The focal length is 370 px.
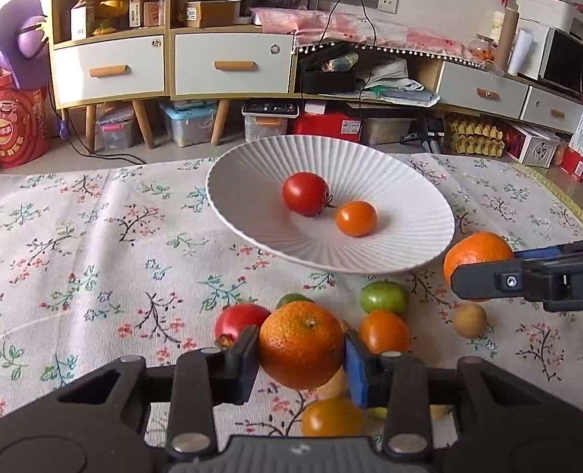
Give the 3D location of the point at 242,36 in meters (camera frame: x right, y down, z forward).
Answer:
(-0.148, -0.595, 0.970)

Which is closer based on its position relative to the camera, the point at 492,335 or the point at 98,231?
the point at 492,335

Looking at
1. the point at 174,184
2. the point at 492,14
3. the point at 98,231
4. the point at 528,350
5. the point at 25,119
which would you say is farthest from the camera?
the point at 492,14

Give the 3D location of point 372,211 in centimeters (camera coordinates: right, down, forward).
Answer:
(6.8, -2.1, 30.4)

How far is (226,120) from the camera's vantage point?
47.23 inches

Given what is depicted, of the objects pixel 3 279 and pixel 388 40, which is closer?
pixel 3 279

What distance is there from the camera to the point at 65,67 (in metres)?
0.885

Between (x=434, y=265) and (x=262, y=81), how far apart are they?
0.957m

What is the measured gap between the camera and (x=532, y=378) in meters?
0.206

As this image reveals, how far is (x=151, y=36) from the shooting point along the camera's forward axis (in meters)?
0.909

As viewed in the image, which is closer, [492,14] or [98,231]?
[98,231]

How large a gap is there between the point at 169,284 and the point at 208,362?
0.552 feet

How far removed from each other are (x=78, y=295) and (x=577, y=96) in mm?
1989

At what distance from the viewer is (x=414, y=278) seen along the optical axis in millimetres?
280

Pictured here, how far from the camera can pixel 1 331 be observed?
19.7cm

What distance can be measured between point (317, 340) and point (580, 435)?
0.306 feet

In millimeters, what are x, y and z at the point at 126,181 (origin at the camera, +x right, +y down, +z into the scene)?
(-173, -59, 356)

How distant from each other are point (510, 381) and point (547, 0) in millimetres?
1746

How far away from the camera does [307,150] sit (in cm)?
37.6

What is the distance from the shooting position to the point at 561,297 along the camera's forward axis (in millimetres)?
108

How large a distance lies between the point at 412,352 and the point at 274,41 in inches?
40.63

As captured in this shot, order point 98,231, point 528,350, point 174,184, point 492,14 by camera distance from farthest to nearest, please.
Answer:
point 492,14 > point 174,184 > point 98,231 > point 528,350

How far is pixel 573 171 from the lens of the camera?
4.744 ft
